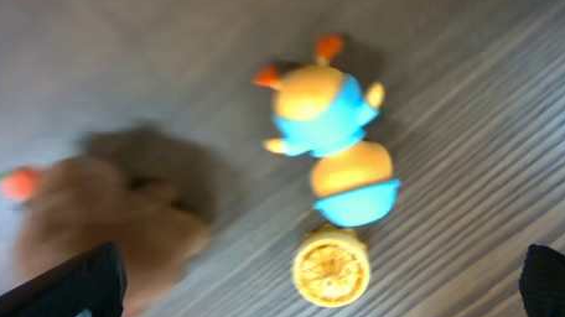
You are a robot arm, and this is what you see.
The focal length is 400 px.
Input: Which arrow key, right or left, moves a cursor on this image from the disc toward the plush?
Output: left
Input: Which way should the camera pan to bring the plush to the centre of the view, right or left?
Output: left
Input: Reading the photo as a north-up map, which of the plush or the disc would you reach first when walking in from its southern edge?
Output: the disc
